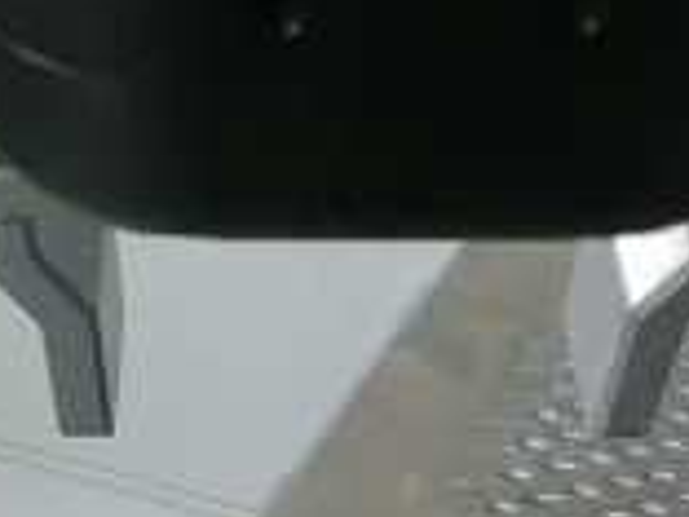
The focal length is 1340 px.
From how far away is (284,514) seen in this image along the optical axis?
38.1cm

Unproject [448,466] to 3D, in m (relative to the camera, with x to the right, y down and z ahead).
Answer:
(0.032, 0.064, 0.414)

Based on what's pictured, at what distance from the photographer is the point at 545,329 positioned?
506 millimetres

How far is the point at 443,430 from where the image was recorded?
433 mm

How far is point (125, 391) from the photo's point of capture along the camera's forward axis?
147.5cm

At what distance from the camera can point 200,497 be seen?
1.50 meters

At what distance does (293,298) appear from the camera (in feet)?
4.48

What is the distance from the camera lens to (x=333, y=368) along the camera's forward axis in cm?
138.1

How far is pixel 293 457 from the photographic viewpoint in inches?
56.53

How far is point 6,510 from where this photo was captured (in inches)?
58.36

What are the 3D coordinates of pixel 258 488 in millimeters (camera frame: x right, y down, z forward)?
(-95, 253, 1465)
